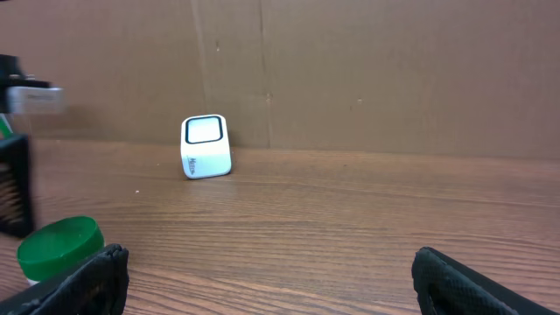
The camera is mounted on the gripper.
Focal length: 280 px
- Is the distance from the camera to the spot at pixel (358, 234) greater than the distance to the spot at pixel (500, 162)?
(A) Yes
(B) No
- B
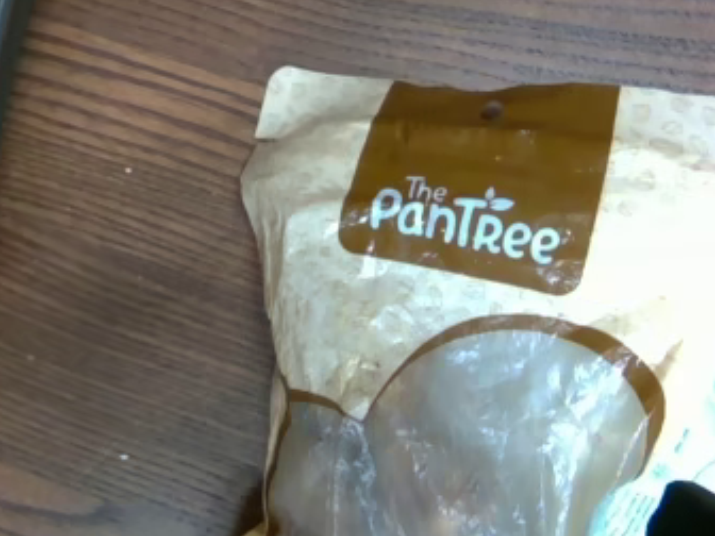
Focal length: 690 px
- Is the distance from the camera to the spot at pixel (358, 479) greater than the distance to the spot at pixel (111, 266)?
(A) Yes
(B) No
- B
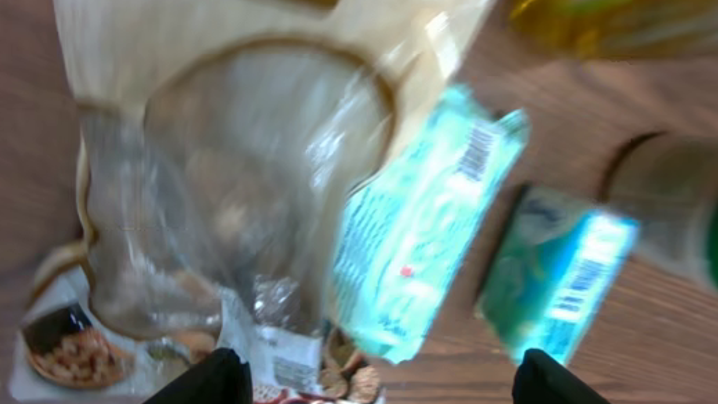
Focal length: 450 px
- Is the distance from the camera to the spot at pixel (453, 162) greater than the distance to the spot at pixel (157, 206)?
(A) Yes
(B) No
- A
